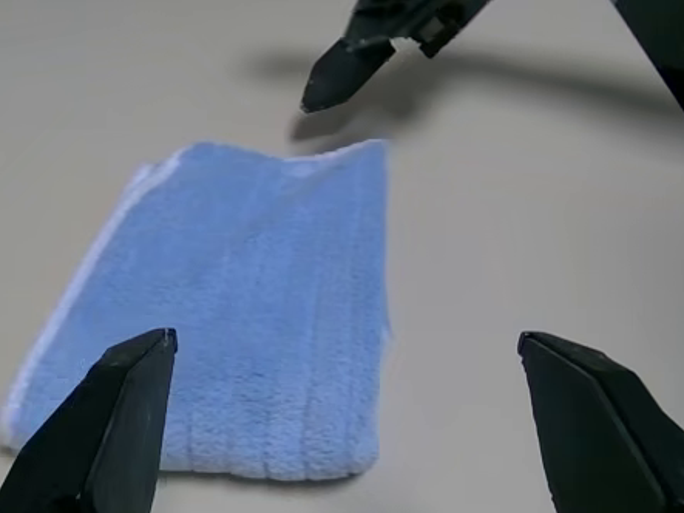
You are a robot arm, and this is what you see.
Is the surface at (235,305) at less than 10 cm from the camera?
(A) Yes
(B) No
B

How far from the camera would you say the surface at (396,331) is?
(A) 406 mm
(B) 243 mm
B

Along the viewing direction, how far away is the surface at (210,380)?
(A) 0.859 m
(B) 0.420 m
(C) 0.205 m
C

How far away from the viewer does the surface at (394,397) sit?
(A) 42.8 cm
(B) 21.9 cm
B

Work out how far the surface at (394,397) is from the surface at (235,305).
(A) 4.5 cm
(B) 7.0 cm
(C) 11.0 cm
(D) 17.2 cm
B

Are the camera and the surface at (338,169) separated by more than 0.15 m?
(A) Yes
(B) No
A

